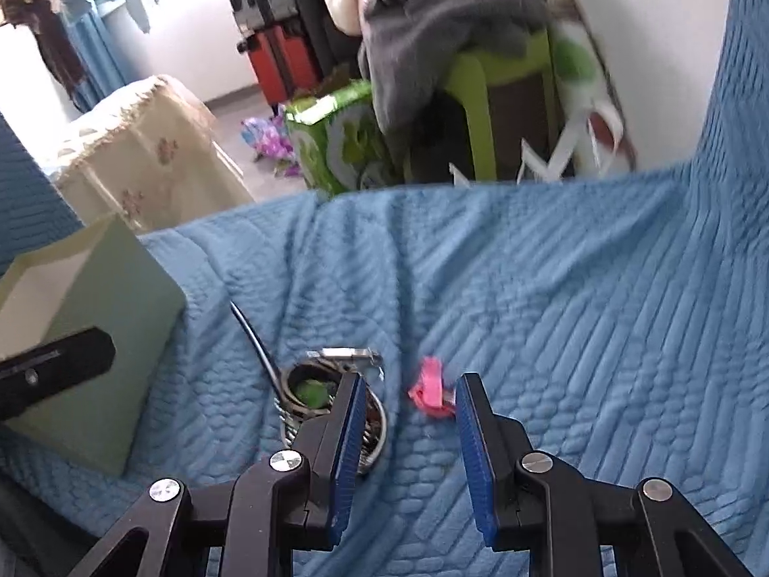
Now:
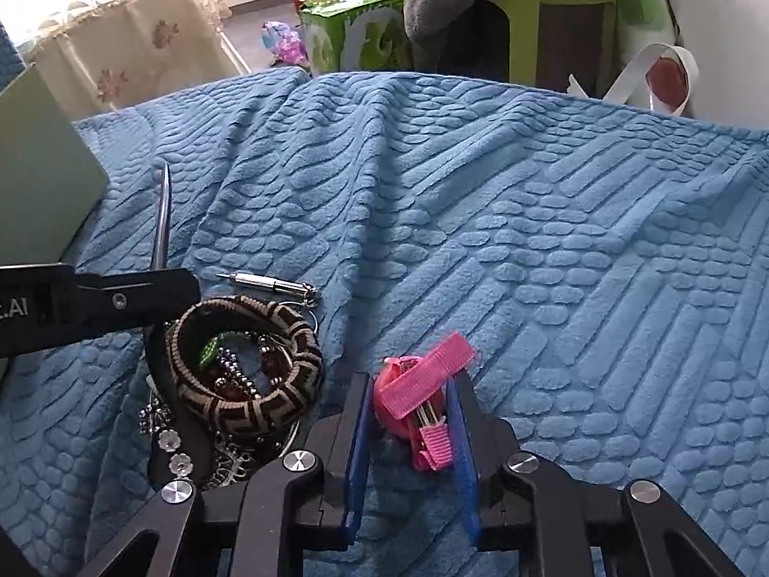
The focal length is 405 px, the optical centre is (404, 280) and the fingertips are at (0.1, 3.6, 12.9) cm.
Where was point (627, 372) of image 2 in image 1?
[566, 363]
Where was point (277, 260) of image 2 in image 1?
[347, 339]
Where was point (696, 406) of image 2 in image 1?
[617, 373]
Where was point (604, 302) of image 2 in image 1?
[547, 327]
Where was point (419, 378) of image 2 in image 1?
[426, 387]
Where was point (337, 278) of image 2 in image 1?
[389, 344]
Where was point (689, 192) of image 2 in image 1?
[603, 239]
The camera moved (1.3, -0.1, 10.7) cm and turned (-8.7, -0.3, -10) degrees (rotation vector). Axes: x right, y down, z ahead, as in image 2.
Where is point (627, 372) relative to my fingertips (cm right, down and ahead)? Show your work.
Same point in image 1: (566, 363)
Lens distortion: too large to triangulate
Estimated depth ≈ 12.5 cm
Right of the camera ≈ 7.9 cm
Down from the camera ≈ 3.2 cm
Offset = (right, down, depth) - fingertips = (7.9, 3.2, 12.5) - (0.1, 3.6, 12.9) = (7.8, -0.4, -0.4) cm
Between the fingers? no
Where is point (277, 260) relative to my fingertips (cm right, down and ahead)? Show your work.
Same point in image 1: (347, 339)
Lens distortion: small
With the camera's turn undone = (347, 339) rotated by (8.7, 0.3, 10) degrees = (346, 267)
Shift in x = 346 - 277 = 69 px
Pixels from centre = 346 - 404 = -58 px
Depth = (focal length · move right - pixels from centre · move ahead) / shift = (405 · 1.3 - (-58) · 10.7) / 69 = (526.5 - (-620.6)) / 69 = 1147.1 / 69 = 16.6 cm
Right of the camera ≈ -5.4 cm
Down from the camera ≈ -0.9 cm
Offset = (right, down, depth) - fingertips = (-5.4, -0.9, 16.6) - (0.1, 3.6, 12.9) = (-5.5, -4.5, 3.7) cm
Between the fingers? no
